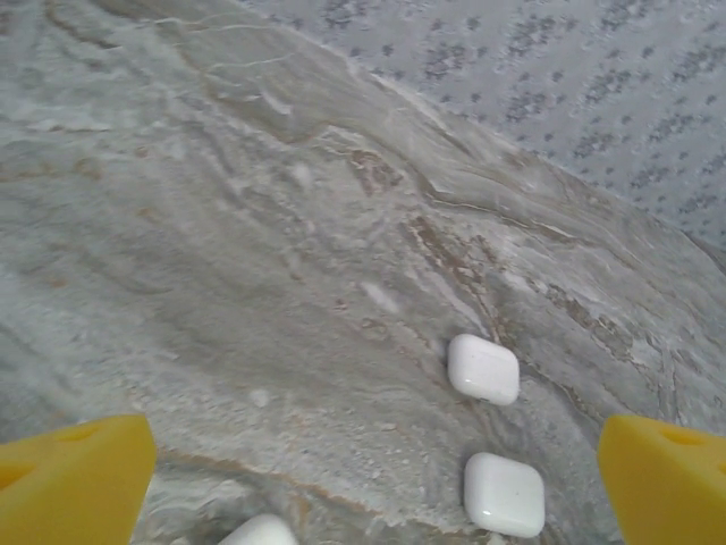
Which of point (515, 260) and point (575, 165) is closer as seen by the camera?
point (515, 260)

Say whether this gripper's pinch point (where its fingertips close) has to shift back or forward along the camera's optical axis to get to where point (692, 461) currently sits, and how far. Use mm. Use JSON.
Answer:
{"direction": "back", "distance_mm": 21}

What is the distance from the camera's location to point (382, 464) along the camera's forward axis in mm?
266

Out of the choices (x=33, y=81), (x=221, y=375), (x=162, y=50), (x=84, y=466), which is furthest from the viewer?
(x=162, y=50)

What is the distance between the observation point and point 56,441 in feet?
0.258

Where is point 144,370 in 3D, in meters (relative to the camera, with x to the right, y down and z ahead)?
(-0.111, 0.050, 0.226)

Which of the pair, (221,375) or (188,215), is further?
(188,215)

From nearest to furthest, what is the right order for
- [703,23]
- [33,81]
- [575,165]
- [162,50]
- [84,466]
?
[84,466]
[33,81]
[162,50]
[703,23]
[575,165]

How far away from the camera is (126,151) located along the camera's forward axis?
0.908ft

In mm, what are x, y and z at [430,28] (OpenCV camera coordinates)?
(69, -241, 437)

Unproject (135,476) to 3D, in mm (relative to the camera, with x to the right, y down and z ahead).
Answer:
(-45, 41, 89)

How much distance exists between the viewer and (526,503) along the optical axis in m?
0.278

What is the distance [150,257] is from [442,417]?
0.697 feet

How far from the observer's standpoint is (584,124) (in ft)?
1.713

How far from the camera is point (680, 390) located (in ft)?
1.519

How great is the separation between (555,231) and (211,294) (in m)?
0.377

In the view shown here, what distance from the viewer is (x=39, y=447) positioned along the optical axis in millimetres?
76

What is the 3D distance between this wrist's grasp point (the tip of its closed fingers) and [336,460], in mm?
177

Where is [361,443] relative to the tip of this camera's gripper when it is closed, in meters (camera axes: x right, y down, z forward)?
(-0.002, 0.067, 0.173)

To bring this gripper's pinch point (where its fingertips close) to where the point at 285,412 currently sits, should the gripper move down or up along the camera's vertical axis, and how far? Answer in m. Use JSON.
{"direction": "down", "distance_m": 0.045}

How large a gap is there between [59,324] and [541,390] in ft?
1.106

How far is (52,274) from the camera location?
225mm

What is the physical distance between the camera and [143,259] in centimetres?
25.2

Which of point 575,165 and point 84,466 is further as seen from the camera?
point 575,165

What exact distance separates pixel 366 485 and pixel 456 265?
0.639ft

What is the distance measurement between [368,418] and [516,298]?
0.195 m

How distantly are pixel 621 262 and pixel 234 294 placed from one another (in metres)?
0.463
